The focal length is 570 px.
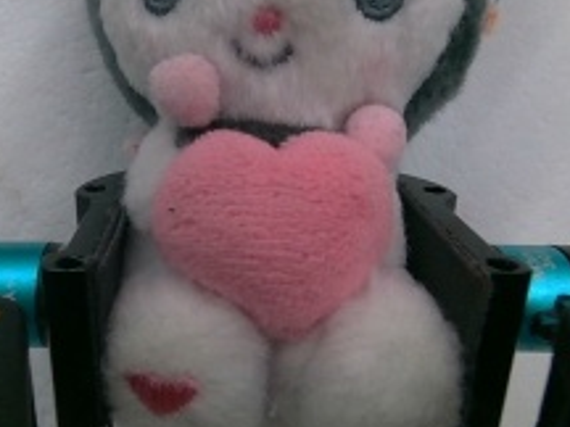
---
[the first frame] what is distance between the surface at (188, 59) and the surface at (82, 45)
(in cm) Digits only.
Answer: 6.5
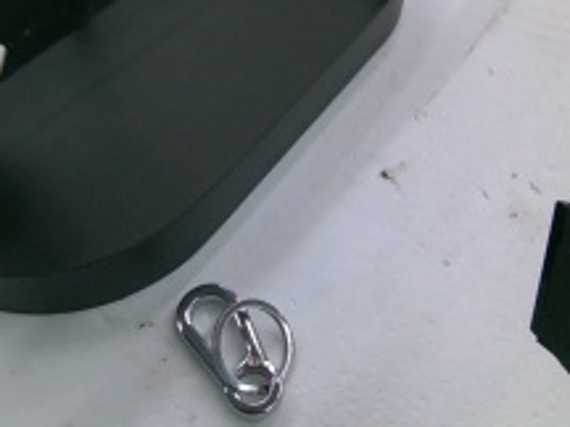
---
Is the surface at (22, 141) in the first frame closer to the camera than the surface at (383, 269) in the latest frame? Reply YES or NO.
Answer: YES
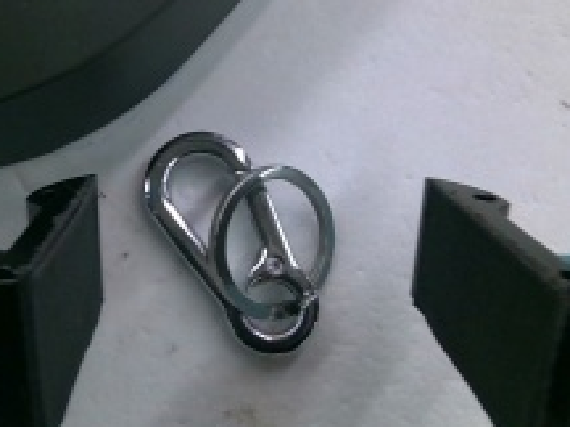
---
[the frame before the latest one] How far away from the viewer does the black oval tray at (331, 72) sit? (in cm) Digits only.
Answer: 24.1
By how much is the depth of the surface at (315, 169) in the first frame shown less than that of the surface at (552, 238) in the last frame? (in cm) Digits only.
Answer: 7.5
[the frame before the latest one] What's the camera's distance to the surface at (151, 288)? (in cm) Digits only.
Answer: 20.5
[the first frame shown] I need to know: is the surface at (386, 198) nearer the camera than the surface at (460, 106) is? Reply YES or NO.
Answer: YES
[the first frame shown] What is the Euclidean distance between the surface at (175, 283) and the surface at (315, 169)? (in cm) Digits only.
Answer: 2.0
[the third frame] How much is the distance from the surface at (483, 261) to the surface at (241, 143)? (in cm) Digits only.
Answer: 6.1
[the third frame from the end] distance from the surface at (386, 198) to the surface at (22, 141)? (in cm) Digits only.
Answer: 8.4
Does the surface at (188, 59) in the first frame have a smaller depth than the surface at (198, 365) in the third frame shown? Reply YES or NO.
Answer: YES
